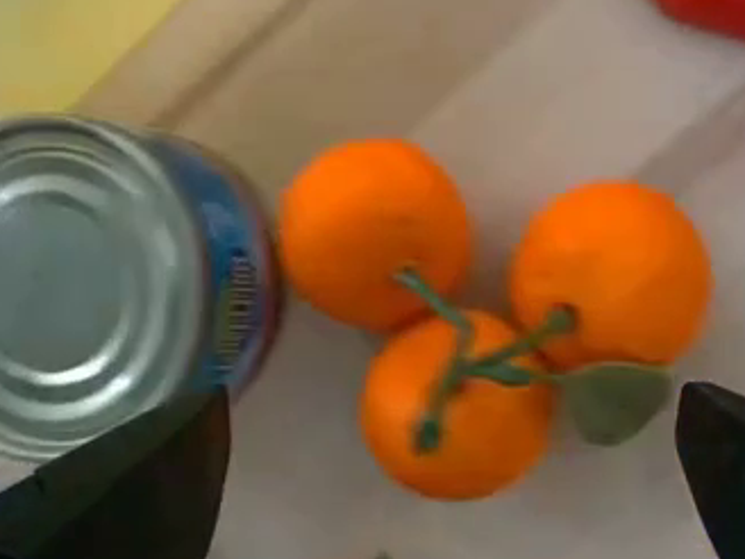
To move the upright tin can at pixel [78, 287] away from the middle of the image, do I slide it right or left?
Left
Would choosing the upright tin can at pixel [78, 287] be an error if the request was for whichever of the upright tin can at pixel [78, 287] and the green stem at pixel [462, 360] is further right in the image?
Yes
